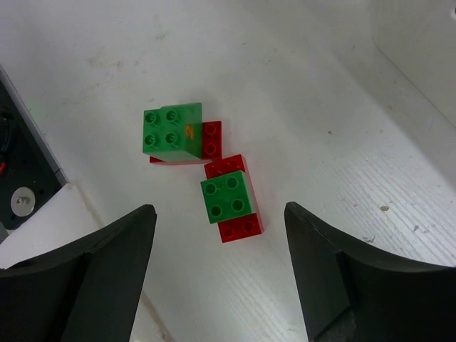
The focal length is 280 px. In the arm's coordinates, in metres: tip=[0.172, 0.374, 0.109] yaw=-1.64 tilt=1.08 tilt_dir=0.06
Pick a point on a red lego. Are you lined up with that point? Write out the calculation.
Red lego: pixel (247, 226)
Spot straight below the gripper: (237, 213)
Gap right in the image ≈ 0.004 m
Gap up in the image ≈ -0.009 m
Image right, in the arm's axes = (cos(yaw), sin(yaw)) = (cos(-1.64), sin(-1.64)) = (-0.069, -0.998)
Image up, in the arm's axes = (-sin(yaw), cos(yaw)) = (0.998, -0.069)
Move = gap right * image right + gap up * image up = 0.004 * (-0.069, -0.998) + (-0.009) * (0.998, -0.069) = (-0.009, -0.003) m
Target = tip + move = (0.172, 0.374) + (-0.009, -0.003) = (0.163, 0.371) m
Distance to move = sqrt((-0.009)^2 + (-0.003)^2) = 0.009 m
Lined up (within 0.02 m)? 0.009 < 0.02, so yes
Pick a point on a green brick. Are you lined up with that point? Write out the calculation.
Green brick: pixel (172, 133)
Spot straight below the gripper: (237, 213)
Gap right in the image ≈ -0.040 m
Gap up in the image ≈ 0.053 m
Image right, in the arm's axes = (cos(yaw), sin(yaw)) = (cos(-1.64), sin(-1.64)) = (-0.069, -0.998)
Image up, in the arm's axes = (-sin(yaw), cos(yaw)) = (0.998, -0.069)
Move = gap right * image right + gap up * image up = -0.040 * (-0.069, -0.998) + 0.053 * (0.998, -0.069) = (0.056, 0.036) m
Target = tip + move = (0.172, 0.374) + (0.056, 0.036) = (0.228, 0.410) m
Distance to move = sqrt(0.056^2 + 0.036^2) = 0.067 m
Lined up (within 0.02 m)? 0.067 >= 0.02, so no
